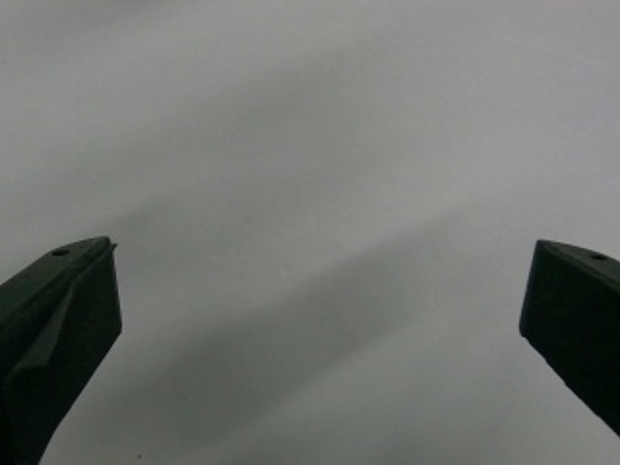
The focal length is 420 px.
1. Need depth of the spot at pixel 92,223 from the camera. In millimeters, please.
123 mm
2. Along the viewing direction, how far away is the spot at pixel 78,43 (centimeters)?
13.3 cm
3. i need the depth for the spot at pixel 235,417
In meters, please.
0.118 m
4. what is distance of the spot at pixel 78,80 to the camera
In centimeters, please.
13.1 cm
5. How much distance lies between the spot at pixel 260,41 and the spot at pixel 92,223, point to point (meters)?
0.081 m
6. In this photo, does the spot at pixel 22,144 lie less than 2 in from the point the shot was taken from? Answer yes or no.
no
